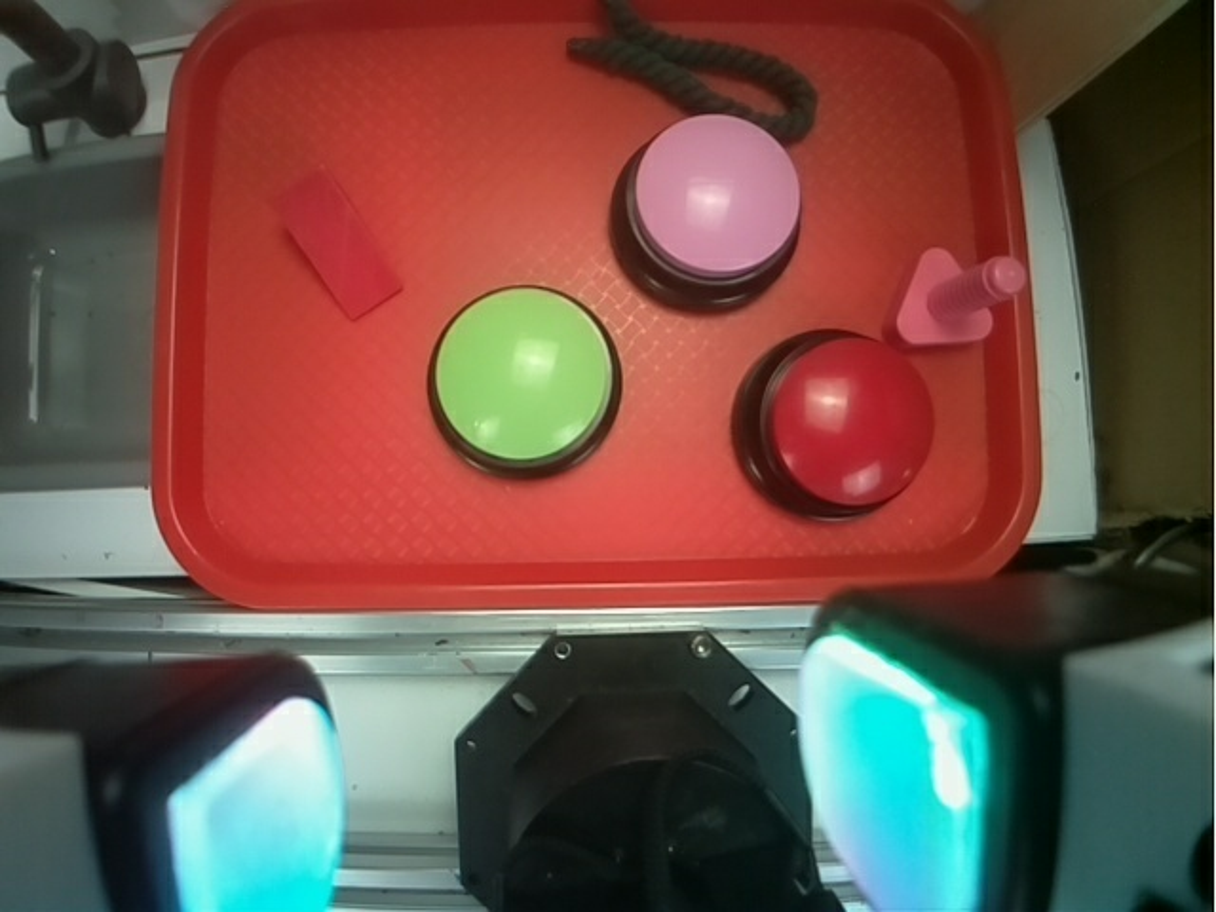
The green button has a width of 3 in.
The red tray sits 11 in from the camera.
The distance between the camera and the green button comes out to 10 in.
The direct distance between the green button at pixel [523, 377] and the red tray at pixel [382, 534] works out to 4 in.
